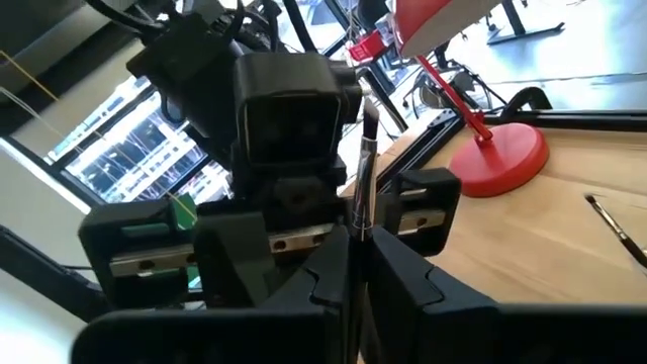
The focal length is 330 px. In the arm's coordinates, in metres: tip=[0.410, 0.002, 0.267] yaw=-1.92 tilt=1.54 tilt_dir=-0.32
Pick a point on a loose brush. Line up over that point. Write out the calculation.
Loose brush: at (617, 228)
Going straight down, the gripper lands: below the image
Error right in the image ≈ 0.148 m
Error up in the image ≈ 0.196 m
Image right, in the arm's axes = (cos(yaw), sin(yaw)) = (cos(-1.92), sin(-1.92)) = (-0.342, -0.940)
Image up, in the arm's axes = (-sin(yaw), cos(yaw)) = (0.940, -0.342)
Move = error right · image right + error up · image up = 0.148 · (-0.342, -0.940) + 0.196 · (0.940, -0.342) = (0.134, -0.206) m
New position = tip + move = (0.410, 0.002) + (0.134, -0.206) = (0.544, -0.204) m
Distance to move = √(0.134² + (-0.206)²) = 0.246 m
Lined up before the move (within 0.02 m)? 0.246 ≥ 0.02, so no
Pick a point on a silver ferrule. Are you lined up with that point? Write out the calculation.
Silver ferrule: at (361, 197)
Going straight down, the gripper lands: below the image
Error right in the image ≈ 0.011 m
Error up in the image ≈ -0.006 m (measured parallel to the ground, though from here the point appears above the landing spot)
Image right, in the arm's axes = (cos(yaw), sin(yaw)) = (cos(-1.92), sin(-1.92)) = (-0.342, -0.940)
Image up, in the arm's axes = (-sin(yaw), cos(yaw)) = (0.940, -0.342)
Move = error right · image right + error up · image up = 0.011 · (-0.342, -0.940) + (-0.006) · (0.940, -0.342) = (-0.009, -0.008) m
New position = tip + move = (0.410, 0.002) + (-0.009, -0.008) = (0.401, -0.006) m
Distance to move = √((-0.009)² + (-0.008)²) = 0.012 m
Lined up (within 0.02 m)? 0.012 < 0.02, so yes
